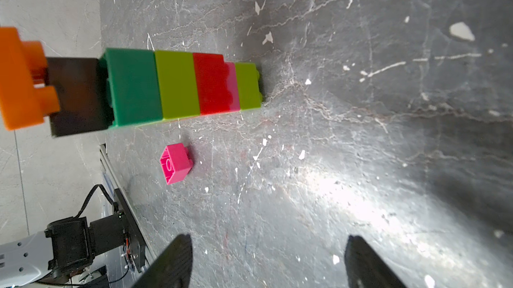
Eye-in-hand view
Suppose we store range-from-camera for the green block near (173, 63) and the small square magenta plastic brick near (175, 162). Which gets the maximum of the two ranges, the small square magenta plastic brick near (175, 162) or the green block near (173, 63)?
the small square magenta plastic brick
If the photo were read like a map with north at the top, which of the small square magenta plastic brick near (175, 162) or the green block near (173, 63) would be further north?
the green block
If depth keying removed only the more distant of the green block near (173, 63) and the small square magenta plastic brick near (175, 162), would the small square magenta plastic brick near (175, 162) disappear from the picture?
yes
